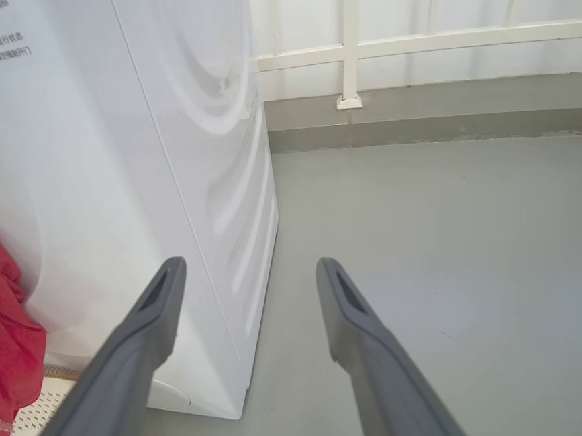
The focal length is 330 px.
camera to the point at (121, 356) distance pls 6.3 cm
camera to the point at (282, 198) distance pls 78.7 cm
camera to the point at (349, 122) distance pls 88.9 cm
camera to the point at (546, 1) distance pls 82.3 cm
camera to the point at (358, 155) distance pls 91.6 cm
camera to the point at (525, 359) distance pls 46.2 cm
